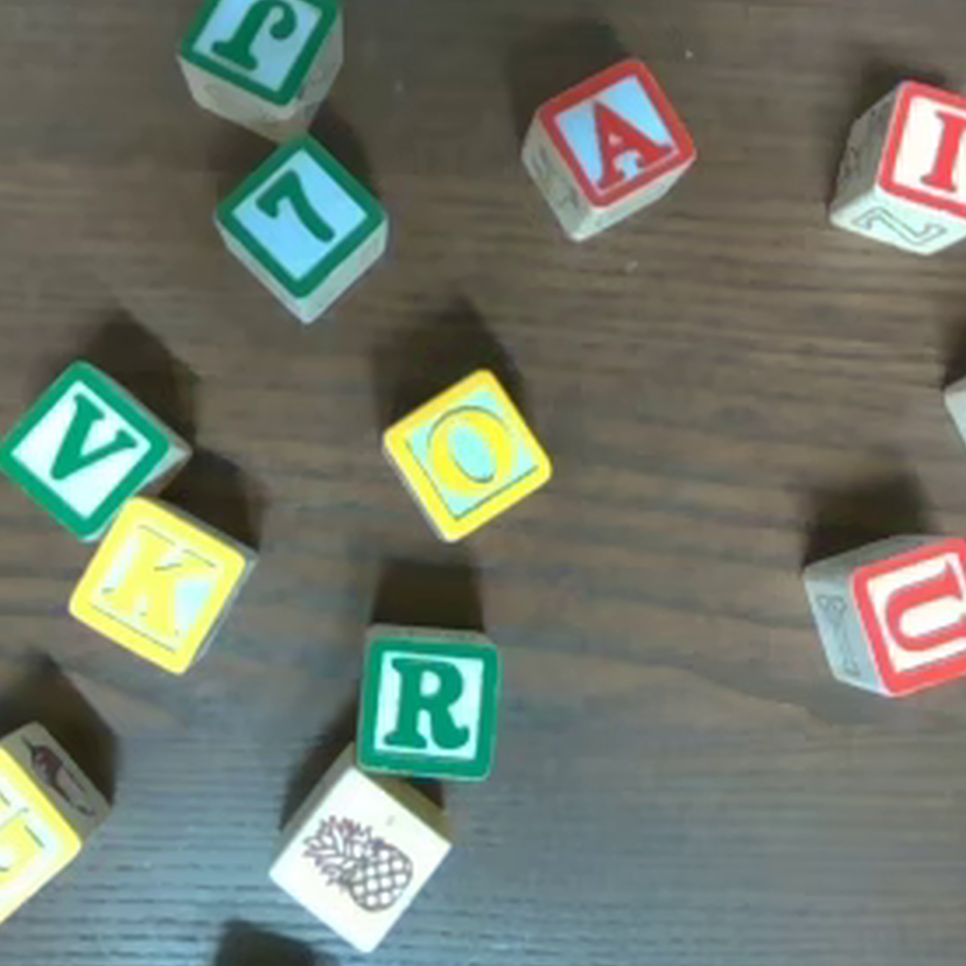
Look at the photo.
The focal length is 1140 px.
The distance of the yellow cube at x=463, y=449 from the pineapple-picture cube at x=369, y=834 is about nine centimetres.
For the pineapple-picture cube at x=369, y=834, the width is three centimetres.
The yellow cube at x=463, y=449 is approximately three centimetres in width.
